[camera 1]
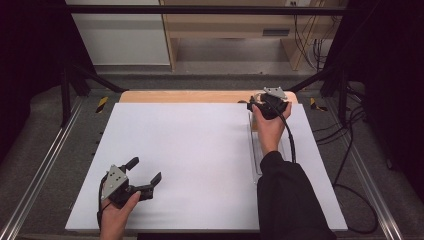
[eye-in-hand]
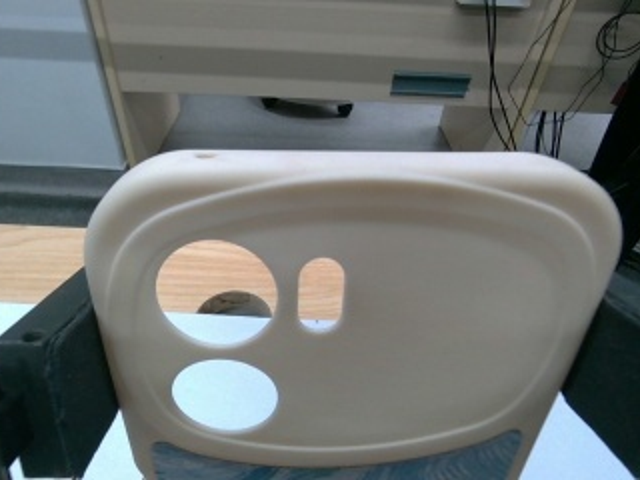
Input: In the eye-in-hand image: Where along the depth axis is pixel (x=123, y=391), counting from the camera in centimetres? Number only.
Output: 7.9
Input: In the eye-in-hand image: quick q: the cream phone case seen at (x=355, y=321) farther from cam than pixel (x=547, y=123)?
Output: No
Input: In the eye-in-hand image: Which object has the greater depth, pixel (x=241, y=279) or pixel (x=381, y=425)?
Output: pixel (x=241, y=279)
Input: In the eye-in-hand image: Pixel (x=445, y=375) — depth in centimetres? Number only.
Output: 8.0
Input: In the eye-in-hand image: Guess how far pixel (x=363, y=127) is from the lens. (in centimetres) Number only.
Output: 184.8
